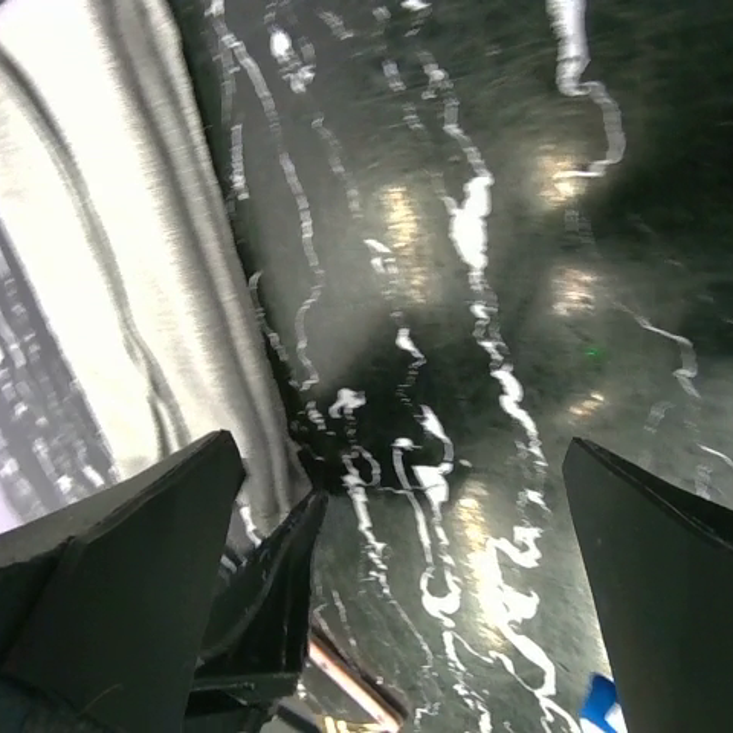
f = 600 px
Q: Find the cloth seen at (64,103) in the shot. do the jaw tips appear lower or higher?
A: The jaw tips are lower in the shot.
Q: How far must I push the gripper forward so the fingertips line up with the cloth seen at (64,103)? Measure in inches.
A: That'd be 6.7 in.
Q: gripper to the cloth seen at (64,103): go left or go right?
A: Pretty sure it's left.
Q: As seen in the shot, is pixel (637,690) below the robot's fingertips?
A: Yes.
